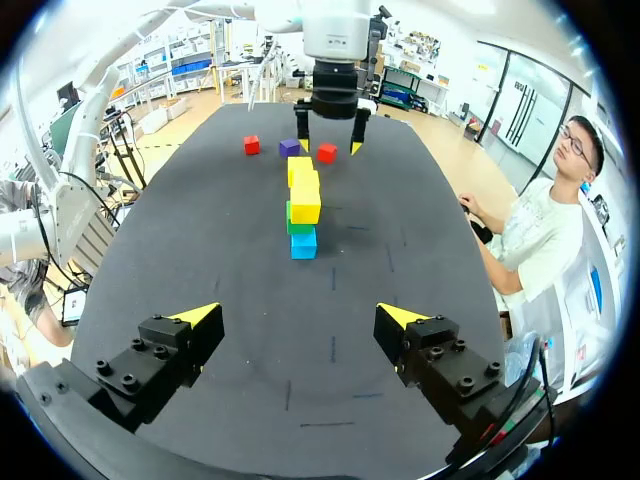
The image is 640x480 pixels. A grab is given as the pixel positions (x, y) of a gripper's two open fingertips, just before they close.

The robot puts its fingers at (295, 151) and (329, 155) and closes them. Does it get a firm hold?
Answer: No

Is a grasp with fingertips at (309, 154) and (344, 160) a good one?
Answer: Yes

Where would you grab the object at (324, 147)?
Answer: [[313, 154], [340, 158]]

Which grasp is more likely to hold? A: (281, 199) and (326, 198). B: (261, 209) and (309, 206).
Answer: A

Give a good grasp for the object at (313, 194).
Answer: [[283, 197], [324, 198]]

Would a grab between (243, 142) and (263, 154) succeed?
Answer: Yes

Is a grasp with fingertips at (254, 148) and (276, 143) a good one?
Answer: No

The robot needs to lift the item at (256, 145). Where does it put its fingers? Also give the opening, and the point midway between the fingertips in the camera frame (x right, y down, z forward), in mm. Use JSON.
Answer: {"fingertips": [[240, 150], [263, 146]], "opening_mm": 52, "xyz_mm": [-119, -183, 420]}

